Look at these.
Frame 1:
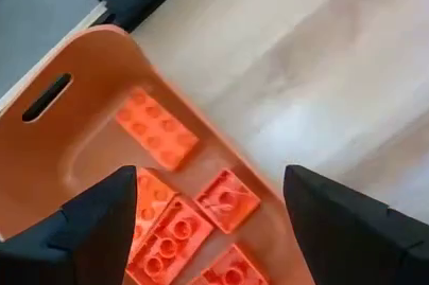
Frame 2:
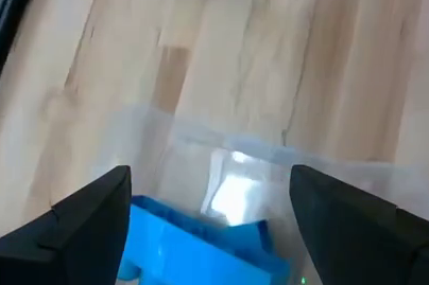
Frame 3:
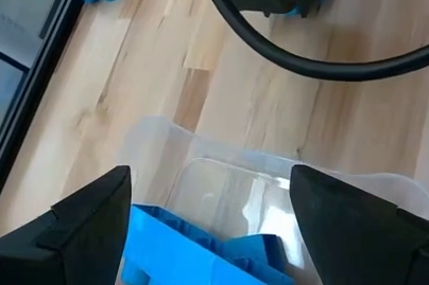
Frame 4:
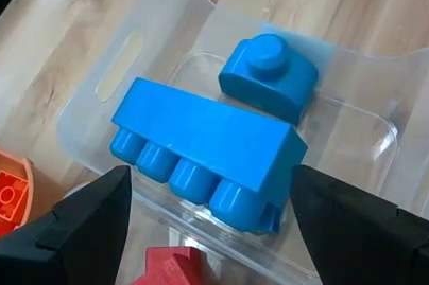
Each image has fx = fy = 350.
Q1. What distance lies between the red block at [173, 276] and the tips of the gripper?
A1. 9.2 centimetres.

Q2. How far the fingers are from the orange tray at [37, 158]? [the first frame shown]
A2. Distance is 19.8 centimetres.

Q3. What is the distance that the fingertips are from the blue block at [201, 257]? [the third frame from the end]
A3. Approximately 11.2 centimetres.

